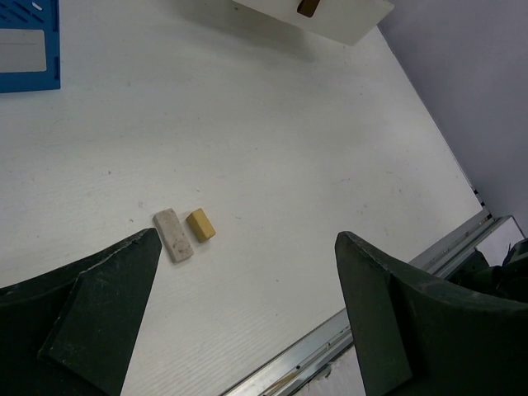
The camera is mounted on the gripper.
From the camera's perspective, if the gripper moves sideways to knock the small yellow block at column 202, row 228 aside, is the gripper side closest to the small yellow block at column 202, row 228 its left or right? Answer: Left
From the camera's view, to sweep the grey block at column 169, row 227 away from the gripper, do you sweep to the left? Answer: Yes
